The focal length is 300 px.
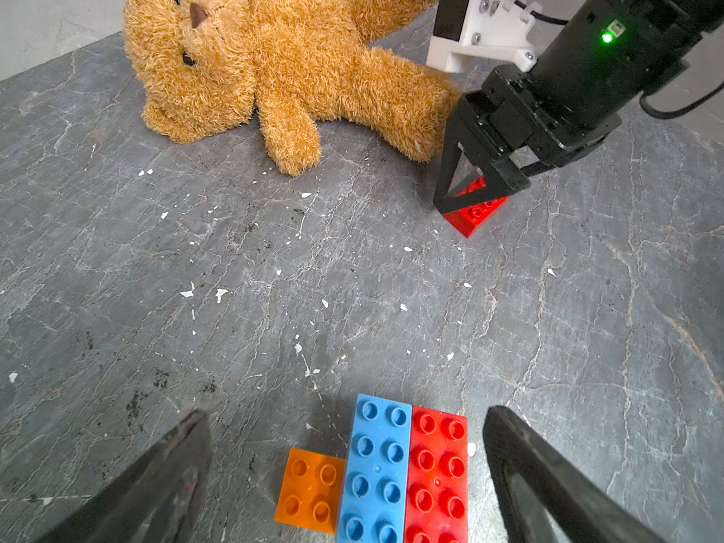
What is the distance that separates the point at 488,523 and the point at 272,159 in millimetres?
301

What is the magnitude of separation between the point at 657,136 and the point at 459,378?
0.403 metres

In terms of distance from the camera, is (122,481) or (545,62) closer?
(122,481)

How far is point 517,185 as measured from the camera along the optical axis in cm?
21.6

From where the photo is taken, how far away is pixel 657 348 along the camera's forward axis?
25.5cm

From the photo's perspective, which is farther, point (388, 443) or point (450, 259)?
point (450, 259)

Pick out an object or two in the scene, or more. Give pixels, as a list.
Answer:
- single red brick [473, 211]

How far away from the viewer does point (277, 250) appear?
0.254 m

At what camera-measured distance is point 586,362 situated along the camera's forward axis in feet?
0.798

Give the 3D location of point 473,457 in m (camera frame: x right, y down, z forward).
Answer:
(0.072, 0.113, 0.206)

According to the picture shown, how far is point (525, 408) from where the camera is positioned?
0.223 m

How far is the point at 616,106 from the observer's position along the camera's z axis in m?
0.181

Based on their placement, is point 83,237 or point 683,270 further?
point 683,270

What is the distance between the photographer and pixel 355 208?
0.282 m

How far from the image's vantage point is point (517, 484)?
0.252ft

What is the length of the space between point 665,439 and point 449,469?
17.8 centimetres

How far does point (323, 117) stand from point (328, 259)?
0.503ft

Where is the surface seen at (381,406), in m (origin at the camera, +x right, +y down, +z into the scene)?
(0.010, 0.071, 0.176)
